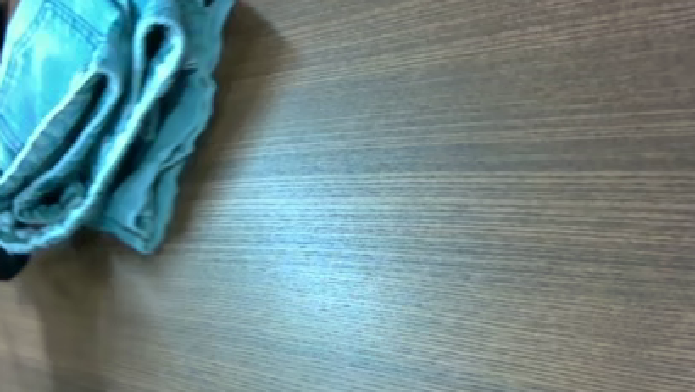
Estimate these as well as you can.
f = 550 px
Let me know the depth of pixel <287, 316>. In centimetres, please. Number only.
30.4
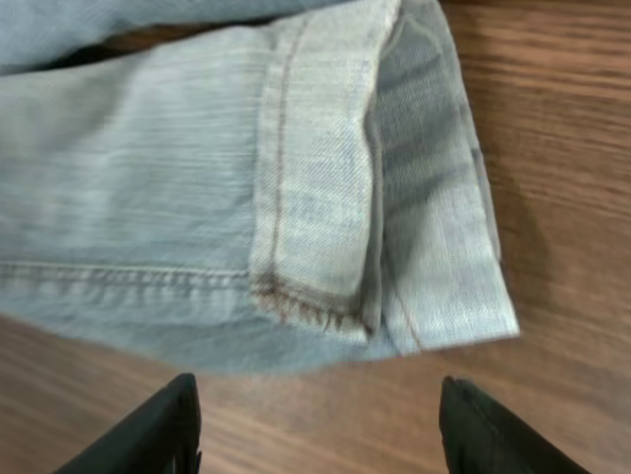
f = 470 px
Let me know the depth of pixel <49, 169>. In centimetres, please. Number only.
16.3
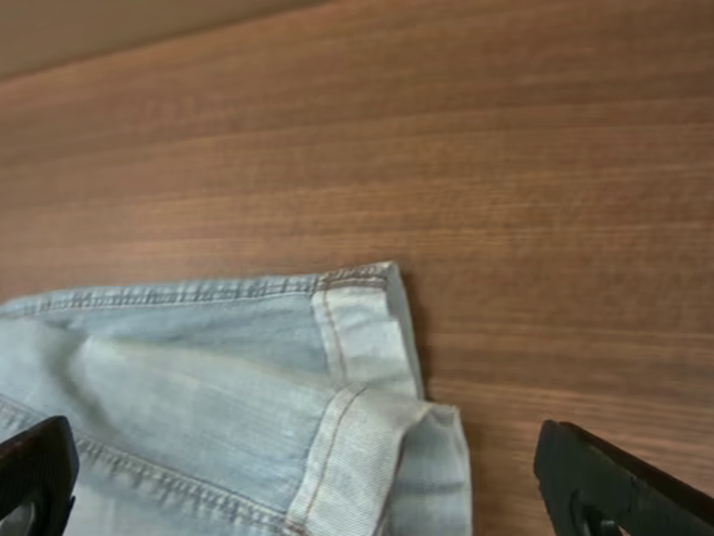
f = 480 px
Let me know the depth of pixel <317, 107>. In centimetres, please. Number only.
27.3
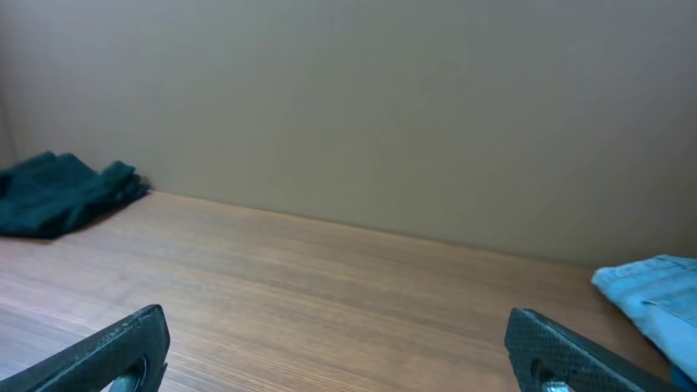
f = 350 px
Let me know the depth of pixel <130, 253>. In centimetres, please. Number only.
52.3
